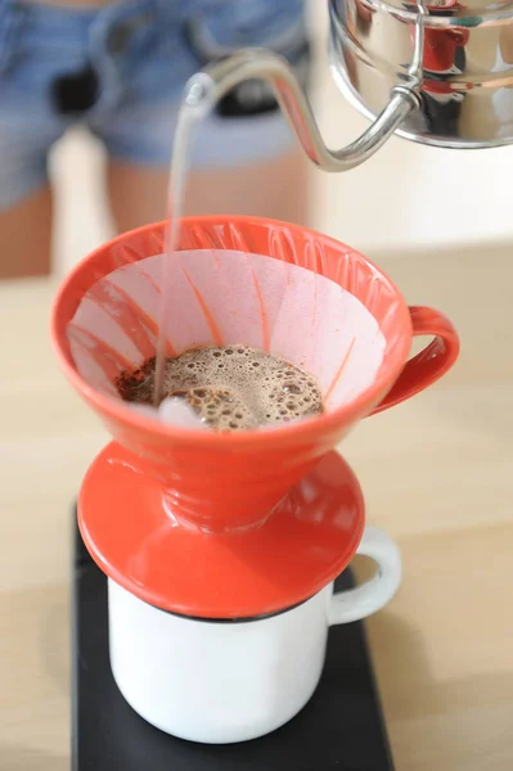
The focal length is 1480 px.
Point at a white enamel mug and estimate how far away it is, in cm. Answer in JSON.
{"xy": [234, 655], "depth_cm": 51.9}
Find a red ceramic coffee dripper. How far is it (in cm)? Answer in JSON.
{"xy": [242, 316], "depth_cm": 53.3}
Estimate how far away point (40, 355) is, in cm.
72.0
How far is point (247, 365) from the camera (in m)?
0.533
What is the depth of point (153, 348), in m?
0.524
